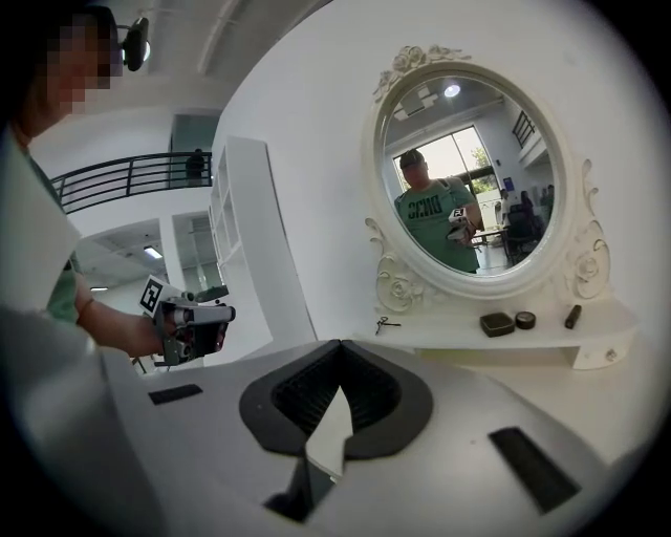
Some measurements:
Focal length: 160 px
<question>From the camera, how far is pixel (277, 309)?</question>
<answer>0.785 meters</answer>
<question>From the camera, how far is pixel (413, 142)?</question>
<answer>0.353 meters</answer>
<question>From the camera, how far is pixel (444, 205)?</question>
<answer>0.353 meters</answer>
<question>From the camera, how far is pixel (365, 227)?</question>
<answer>0.509 meters</answer>
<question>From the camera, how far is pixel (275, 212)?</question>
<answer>0.850 meters</answer>
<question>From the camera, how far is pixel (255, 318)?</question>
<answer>1.161 meters</answer>
